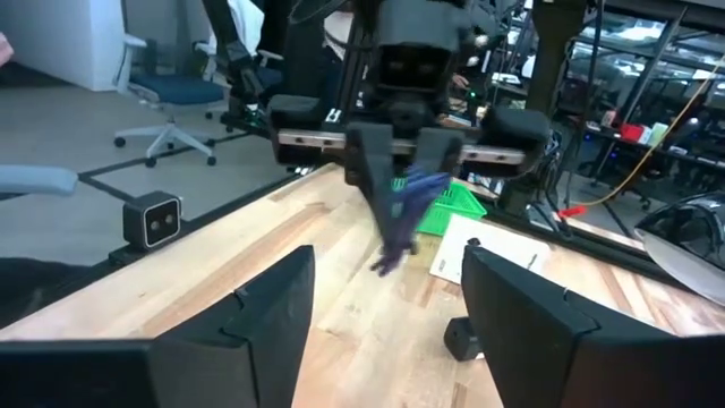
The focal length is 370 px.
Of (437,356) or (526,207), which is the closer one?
(437,356)

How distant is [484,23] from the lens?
1.031ft

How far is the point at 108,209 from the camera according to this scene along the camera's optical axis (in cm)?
194.1

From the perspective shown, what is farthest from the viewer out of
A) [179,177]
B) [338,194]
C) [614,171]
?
[614,171]

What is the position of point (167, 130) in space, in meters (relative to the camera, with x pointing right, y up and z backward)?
(-1.422, 0.519, -2.711)

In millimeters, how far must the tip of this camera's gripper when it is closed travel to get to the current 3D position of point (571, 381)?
55

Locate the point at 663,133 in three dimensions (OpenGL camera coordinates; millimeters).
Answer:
(2778, 623, -3349)

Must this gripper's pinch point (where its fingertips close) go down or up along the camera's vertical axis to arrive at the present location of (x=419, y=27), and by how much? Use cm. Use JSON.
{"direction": "up", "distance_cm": 11.8}

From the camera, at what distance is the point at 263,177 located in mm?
2735

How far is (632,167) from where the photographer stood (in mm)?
3595

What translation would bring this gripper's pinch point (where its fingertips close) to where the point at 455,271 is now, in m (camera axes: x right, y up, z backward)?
(0.108, -0.068, -0.347)

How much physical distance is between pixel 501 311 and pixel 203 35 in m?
3.29

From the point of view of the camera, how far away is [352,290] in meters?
0.40

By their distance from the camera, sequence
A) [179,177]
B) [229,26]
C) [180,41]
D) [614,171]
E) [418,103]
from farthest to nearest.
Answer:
[614,171] > [180,41] > [179,177] > [229,26] > [418,103]

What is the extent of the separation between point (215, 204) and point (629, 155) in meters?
3.81

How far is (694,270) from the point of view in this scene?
0.31 m

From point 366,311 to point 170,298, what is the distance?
184 millimetres

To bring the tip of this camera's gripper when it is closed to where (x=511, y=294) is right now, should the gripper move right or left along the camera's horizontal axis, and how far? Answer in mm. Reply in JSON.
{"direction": "right", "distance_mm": 22}

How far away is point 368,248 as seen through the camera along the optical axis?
19.27 inches

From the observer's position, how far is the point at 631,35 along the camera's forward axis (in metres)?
3.88

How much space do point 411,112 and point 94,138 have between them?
122.69 inches

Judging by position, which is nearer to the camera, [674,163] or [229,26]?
[229,26]

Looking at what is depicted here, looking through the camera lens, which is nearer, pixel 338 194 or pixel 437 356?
pixel 437 356

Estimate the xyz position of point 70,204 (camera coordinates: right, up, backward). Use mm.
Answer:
(-1501, -17, -1899)

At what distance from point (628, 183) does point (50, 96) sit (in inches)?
216.12

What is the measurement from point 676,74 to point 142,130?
16.501 feet

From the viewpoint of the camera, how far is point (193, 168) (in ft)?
8.52
